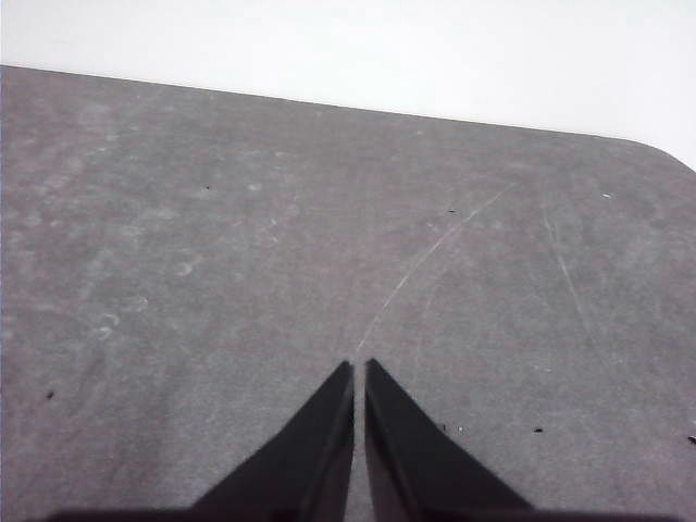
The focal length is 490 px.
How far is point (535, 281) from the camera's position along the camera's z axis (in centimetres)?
39.1

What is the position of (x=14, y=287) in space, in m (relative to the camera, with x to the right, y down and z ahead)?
(-0.207, 0.017, 0.298)

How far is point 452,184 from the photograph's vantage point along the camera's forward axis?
0.53 metres

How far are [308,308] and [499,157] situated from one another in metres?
0.40

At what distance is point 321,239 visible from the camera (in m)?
0.40

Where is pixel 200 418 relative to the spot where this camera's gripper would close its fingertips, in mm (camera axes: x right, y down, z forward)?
(-78, 49, 120)

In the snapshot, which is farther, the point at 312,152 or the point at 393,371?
the point at 312,152

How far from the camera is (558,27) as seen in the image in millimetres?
653

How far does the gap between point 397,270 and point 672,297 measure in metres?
0.23

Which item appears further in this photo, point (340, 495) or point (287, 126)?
point (287, 126)

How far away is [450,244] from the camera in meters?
0.42

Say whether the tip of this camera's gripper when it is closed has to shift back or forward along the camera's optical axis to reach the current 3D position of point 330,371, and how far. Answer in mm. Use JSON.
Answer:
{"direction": "forward", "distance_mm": 158}

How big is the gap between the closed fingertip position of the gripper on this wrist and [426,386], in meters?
0.17

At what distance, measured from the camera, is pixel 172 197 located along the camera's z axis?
0.42 meters

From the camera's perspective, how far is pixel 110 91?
0.61 metres

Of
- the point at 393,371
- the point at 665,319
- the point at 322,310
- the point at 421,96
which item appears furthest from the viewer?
the point at 421,96

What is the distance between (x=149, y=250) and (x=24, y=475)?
17.4cm

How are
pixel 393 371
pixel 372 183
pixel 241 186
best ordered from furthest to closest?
pixel 372 183
pixel 241 186
pixel 393 371

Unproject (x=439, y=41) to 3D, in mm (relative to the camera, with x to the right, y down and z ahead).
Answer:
(111, -291, 658)

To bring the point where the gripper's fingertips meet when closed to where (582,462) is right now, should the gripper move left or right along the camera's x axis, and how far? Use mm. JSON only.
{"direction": "right", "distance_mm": 116}

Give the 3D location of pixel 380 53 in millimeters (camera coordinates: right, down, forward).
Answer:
(31, -278, 663)

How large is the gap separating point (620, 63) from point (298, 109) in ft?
1.48

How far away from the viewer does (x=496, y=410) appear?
27.6 centimetres

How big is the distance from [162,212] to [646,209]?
50.1 centimetres

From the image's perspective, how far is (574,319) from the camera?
35.7 cm

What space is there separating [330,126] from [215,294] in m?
0.36

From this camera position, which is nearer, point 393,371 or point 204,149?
point 393,371
